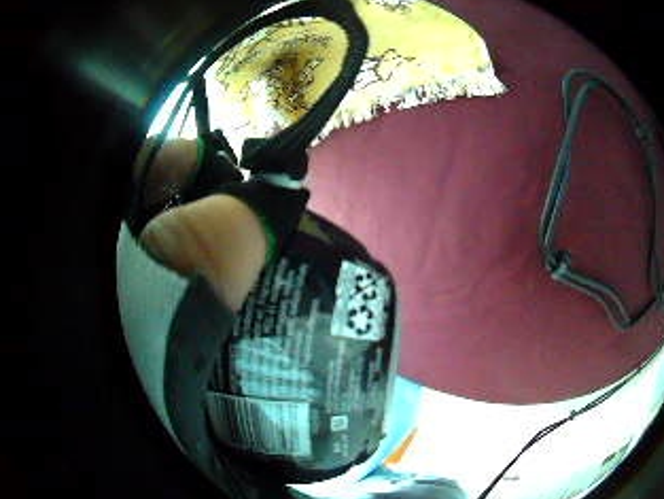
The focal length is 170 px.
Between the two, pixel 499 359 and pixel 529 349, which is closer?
pixel 529 349

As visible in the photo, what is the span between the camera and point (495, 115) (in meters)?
0.041

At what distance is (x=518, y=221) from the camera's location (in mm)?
51

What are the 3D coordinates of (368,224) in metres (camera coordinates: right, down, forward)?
(0.031, -0.022, 0.148)

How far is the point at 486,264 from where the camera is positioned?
0.073m

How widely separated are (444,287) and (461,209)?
61 mm

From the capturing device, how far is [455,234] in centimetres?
8.6

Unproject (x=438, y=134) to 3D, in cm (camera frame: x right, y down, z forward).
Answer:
(5.5, -6.8, 7.2)

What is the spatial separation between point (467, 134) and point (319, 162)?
14.5 centimetres

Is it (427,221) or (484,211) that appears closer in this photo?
(484,211)

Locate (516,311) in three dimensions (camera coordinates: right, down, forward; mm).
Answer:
(113, 42, 60)

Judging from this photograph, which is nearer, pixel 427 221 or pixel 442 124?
pixel 442 124

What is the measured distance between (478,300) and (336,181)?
159mm

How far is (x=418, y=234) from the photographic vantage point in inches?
4.30

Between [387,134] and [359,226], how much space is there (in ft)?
0.273

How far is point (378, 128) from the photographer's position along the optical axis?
10.4 centimetres

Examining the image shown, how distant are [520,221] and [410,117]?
92 millimetres

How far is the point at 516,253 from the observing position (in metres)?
0.056

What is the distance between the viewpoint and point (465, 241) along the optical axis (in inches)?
3.22

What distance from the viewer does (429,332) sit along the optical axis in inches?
5.29
